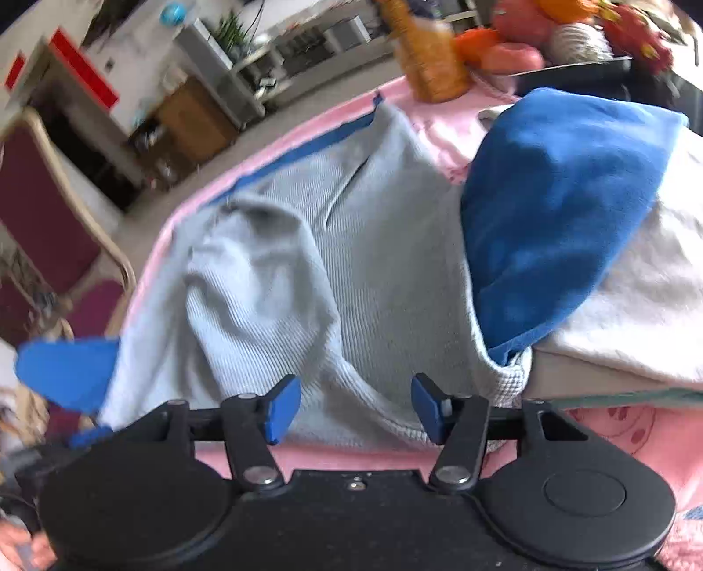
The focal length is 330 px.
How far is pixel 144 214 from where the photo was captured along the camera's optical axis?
2.30 meters

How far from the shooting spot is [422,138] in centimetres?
33.8

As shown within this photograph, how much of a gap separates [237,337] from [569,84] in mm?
494

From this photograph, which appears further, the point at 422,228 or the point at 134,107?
the point at 134,107

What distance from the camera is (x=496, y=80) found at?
322 millimetres

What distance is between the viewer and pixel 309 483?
0.06 meters

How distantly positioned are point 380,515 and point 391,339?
179mm

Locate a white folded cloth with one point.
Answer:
(637, 308)

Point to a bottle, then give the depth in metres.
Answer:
[433, 57], 0.325 metres

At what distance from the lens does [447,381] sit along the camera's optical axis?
18.9 centimetres

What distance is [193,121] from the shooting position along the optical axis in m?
1.80

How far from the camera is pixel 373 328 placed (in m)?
0.24

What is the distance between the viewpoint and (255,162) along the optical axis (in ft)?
1.79

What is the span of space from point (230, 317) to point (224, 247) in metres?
0.11

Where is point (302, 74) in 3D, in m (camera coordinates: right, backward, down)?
(-0.384, -1.798, -1.548)

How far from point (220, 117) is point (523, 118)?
7.785 feet

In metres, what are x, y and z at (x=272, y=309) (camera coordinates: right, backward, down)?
(-0.075, -0.280, 0.003)

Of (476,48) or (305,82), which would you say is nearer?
(476,48)

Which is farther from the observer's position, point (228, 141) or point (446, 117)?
point (228, 141)
